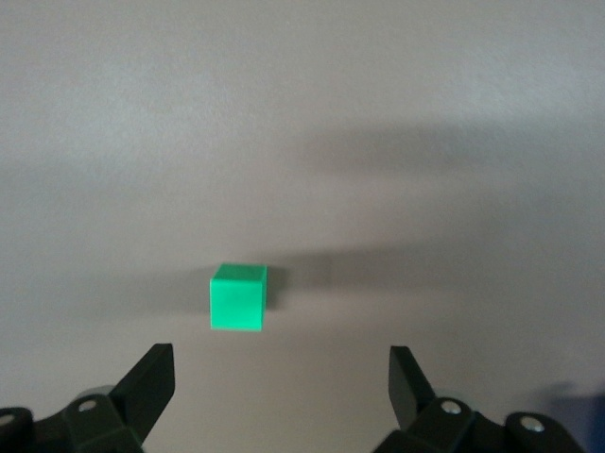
Input: From the green cube at 237,297, how far is the surface at 500,178?
Output: 188 mm
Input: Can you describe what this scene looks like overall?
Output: A small green block sits on a plain greyish surface with soft shadows across it. Black gripper parts reach in from the lower left and lower right corners. There is also a dark bluish patch at the lower right edge.
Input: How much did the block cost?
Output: The photo can't show its price.
Input: How far away from the viewer does the green cube at 237,297 sit?
Output: 228 mm
Input: Not the pixel distance, the real one: how far is the surface at 195,26 from the surface at 553,411?
Output: 375 mm
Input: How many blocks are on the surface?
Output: One.
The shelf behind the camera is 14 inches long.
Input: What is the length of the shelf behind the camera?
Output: 14 inches.
